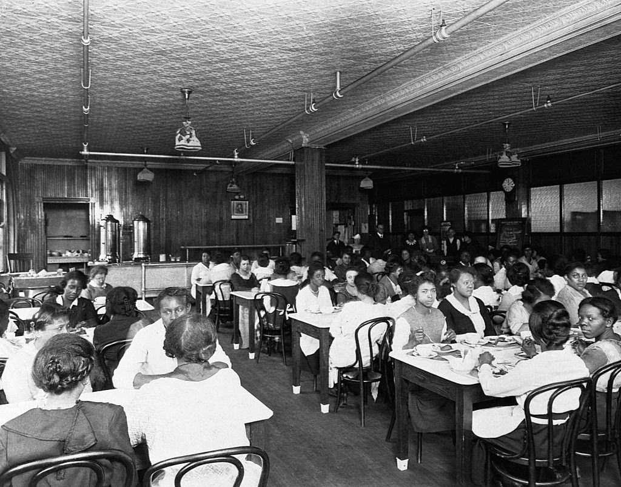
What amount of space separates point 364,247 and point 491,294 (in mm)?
7173

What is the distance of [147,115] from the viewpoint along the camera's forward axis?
8.55 metres

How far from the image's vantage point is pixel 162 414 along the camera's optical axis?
6.76 feet

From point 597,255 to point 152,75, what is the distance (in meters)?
8.28

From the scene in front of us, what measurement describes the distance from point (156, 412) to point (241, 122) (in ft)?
24.9

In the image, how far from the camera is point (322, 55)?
5.68m

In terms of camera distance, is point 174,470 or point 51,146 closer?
point 174,470

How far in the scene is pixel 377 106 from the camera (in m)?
7.41

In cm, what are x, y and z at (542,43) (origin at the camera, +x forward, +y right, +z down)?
(480, 208, -179)

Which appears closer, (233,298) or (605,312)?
(605,312)

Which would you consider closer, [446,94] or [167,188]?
[446,94]

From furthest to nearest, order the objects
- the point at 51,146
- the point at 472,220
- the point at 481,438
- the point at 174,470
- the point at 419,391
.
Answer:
the point at 472,220 → the point at 51,146 → the point at 419,391 → the point at 481,438 → the point at 174,470

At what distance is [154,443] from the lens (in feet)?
6.81

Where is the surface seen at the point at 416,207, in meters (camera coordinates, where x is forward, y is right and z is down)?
(15.92, 3.14, -1.08)

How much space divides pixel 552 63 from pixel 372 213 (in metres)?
11.6

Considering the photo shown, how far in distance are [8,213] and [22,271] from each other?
1.42 metres

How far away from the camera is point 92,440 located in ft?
6.04

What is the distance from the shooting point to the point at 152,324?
3223 mm

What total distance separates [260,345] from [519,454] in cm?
405

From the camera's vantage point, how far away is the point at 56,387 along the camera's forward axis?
1866 millimetres

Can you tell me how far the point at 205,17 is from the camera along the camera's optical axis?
477 centimetres

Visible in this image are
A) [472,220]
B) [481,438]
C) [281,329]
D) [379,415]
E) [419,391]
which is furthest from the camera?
[472,220]

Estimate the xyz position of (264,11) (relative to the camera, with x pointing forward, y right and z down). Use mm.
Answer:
(4637, -401, -2008)
